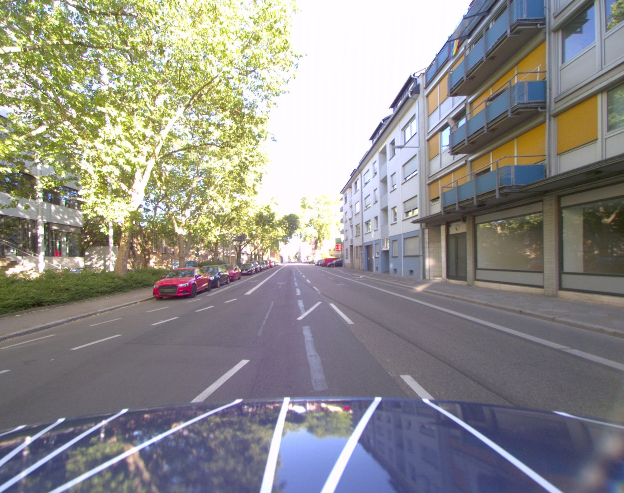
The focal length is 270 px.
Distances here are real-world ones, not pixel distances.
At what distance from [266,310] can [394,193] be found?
18.0 meters

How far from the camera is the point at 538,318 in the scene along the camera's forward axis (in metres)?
7.59

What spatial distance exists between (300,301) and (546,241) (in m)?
8.73

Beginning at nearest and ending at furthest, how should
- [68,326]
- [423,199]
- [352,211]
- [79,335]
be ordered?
1. [79,335]
2. [68,326]
3. [423,199]
4. [352,211]

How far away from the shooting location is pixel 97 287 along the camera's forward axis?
452 inches

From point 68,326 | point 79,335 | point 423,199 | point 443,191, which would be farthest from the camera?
point 423,199

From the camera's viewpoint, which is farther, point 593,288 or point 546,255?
point 546,255

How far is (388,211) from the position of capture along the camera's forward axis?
27039mm

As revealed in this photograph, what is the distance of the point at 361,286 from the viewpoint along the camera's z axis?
1686 cm

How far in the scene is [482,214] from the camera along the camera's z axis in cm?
1301

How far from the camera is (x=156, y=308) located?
9.96 m

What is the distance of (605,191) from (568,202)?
1.02 metres

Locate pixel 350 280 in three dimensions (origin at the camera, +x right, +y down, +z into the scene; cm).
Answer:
(286, 272, 2117)

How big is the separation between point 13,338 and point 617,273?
909 inches

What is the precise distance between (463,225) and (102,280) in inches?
733

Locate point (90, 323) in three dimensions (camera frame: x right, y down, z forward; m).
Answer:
(-6.86, 2.38, 7.59)

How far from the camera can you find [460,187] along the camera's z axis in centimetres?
1489

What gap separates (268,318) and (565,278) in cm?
955

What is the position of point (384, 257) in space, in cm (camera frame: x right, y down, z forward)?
(680, 111, 2684)

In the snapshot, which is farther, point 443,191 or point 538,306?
point 443,191

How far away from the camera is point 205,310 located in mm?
9293

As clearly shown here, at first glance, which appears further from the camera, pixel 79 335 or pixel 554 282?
pixel 554 282

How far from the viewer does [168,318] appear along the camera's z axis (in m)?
8.00
